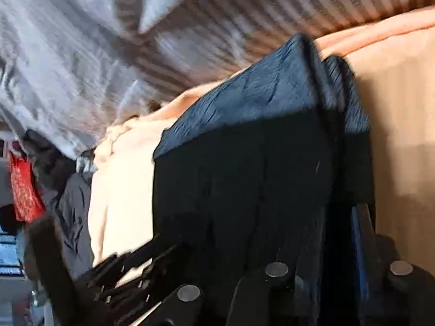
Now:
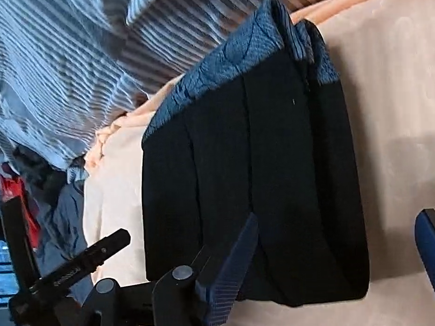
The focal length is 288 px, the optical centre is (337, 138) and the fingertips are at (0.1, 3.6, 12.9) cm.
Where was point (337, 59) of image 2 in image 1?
[366, 94]
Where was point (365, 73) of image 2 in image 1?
[398, 115]
